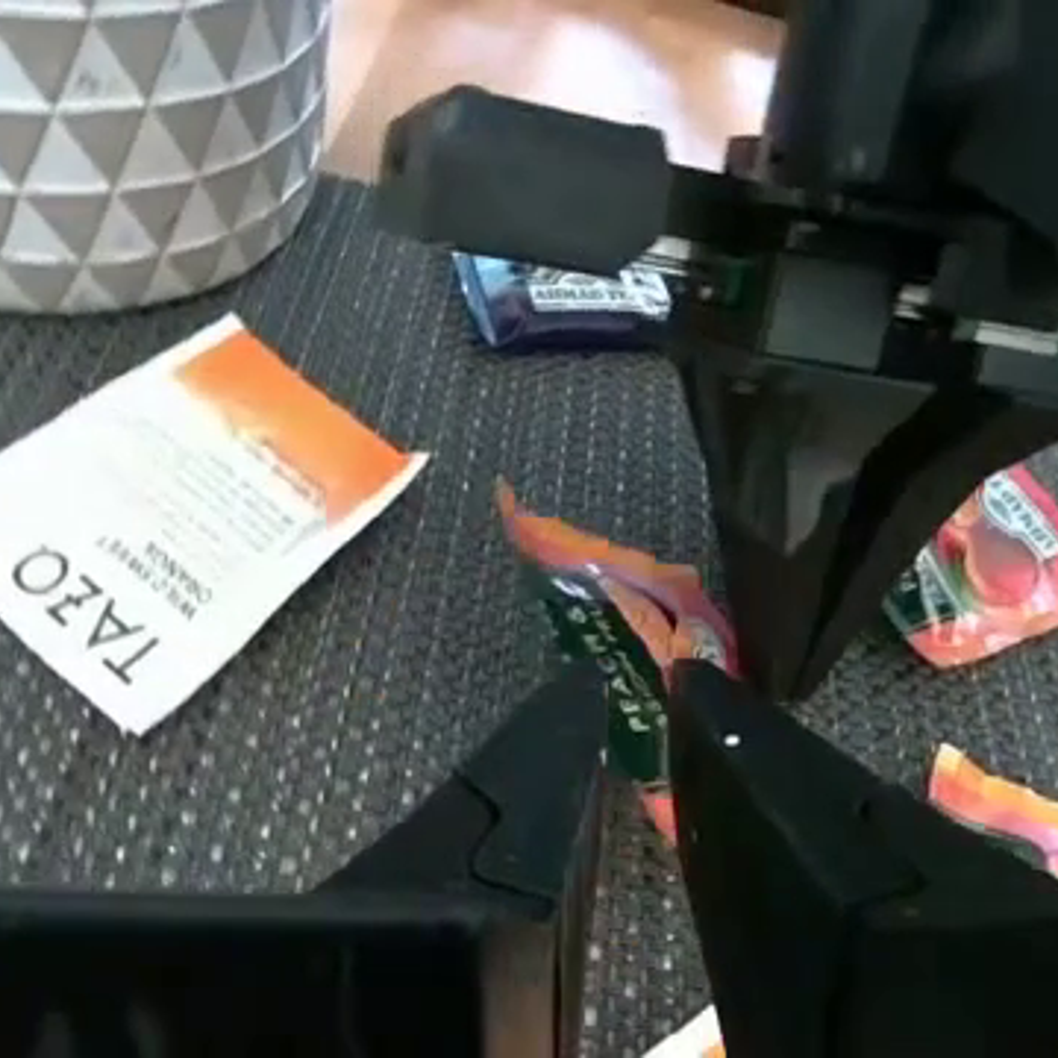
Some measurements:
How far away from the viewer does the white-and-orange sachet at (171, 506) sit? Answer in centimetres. About 19.7 cm
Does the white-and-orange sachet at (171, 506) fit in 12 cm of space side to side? Yes
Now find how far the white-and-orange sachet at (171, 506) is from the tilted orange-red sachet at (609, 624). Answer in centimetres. About 9.3 cm
